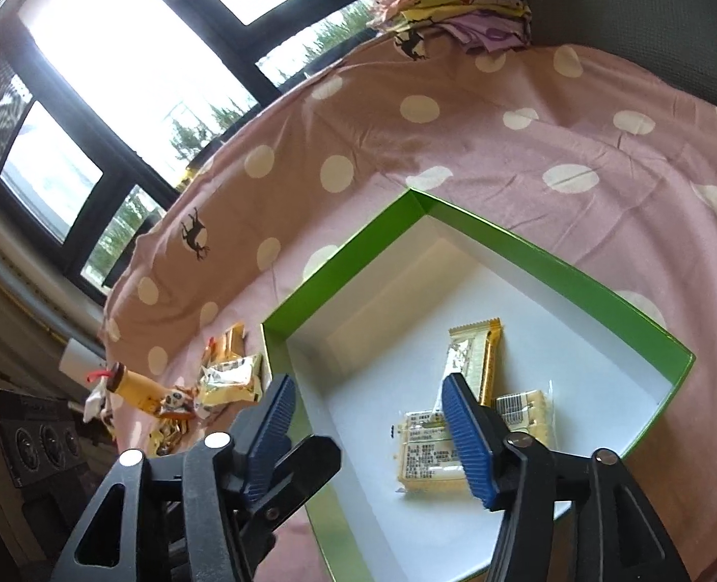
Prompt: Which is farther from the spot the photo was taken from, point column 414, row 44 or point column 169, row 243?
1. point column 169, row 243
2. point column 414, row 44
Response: 1.

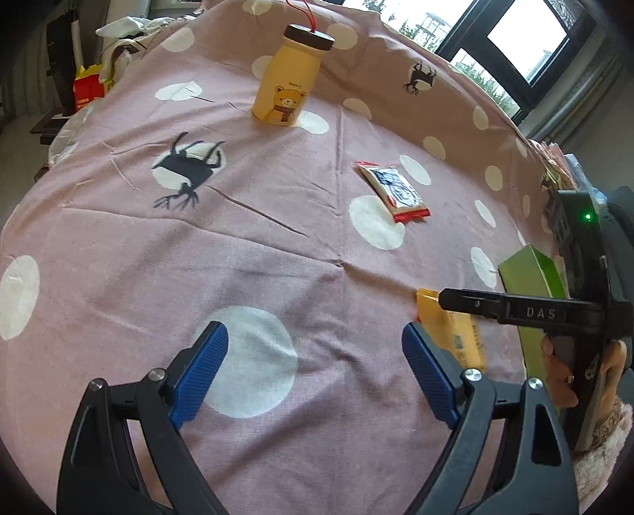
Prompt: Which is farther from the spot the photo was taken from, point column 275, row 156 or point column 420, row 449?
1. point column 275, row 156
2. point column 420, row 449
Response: 1.

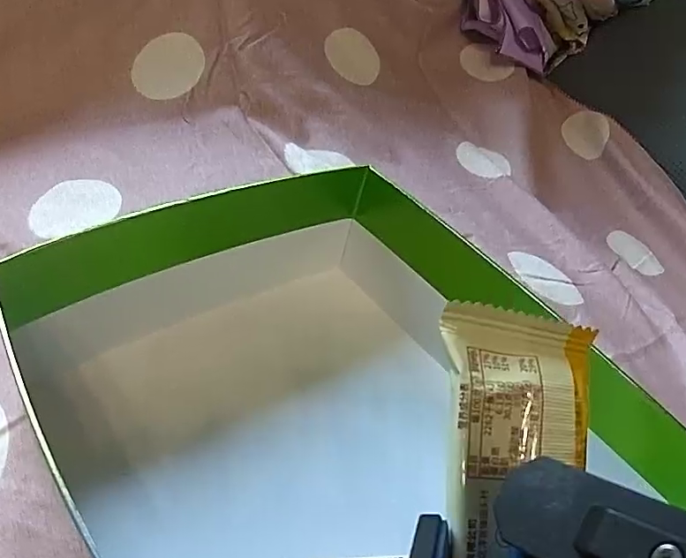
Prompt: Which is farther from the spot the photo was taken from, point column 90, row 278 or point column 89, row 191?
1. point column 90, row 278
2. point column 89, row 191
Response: 2.

